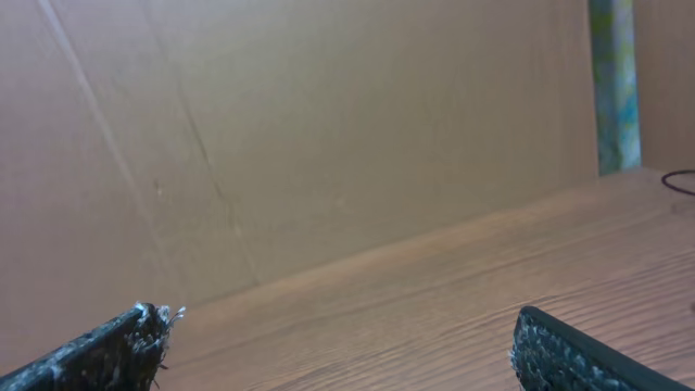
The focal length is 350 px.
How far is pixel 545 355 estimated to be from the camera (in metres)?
0.08

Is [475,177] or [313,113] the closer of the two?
[313,113]

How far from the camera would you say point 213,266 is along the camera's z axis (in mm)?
645

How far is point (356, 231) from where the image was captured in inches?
25.41

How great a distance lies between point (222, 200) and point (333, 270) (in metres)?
0.23

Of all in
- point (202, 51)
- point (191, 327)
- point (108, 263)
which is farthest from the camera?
point (108, 263)

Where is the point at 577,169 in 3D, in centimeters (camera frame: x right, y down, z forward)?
(42.9, -4.4, 64.4)

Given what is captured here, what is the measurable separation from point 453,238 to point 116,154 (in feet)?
1.91

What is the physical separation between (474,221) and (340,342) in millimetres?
338

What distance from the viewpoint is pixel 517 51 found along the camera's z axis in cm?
58.3

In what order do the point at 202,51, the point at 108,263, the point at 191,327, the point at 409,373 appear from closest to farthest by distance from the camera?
the point at 409,373
the point at 202,51
the point at 191,327
the point at 108,263

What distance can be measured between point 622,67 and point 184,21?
0.73m

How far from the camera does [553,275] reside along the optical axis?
0.43 m

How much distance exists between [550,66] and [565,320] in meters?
0.43

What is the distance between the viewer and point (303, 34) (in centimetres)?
55.4

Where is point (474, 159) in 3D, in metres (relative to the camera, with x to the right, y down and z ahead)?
(0.231, -0.062, 0.626)

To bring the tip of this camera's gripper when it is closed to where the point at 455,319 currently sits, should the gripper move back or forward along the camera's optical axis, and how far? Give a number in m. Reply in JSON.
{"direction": "forward", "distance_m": 0.320}

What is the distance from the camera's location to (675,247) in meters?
0.41

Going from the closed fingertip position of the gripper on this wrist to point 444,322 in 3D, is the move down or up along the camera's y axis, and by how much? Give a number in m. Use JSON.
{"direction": "down", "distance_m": 0.118}

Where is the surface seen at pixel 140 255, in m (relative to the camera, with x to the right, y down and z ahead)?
(-0.367, 0.111, 0.631)

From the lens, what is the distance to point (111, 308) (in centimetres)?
65.2

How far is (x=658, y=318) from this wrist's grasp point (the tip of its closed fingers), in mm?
393

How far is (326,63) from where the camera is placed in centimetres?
56.8

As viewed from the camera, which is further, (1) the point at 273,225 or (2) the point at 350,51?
(1) the point at 273,225

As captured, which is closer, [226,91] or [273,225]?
[226,91]

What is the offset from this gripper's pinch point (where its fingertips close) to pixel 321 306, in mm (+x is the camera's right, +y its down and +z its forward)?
(-33, 134, 433)

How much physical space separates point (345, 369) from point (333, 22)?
0.49m
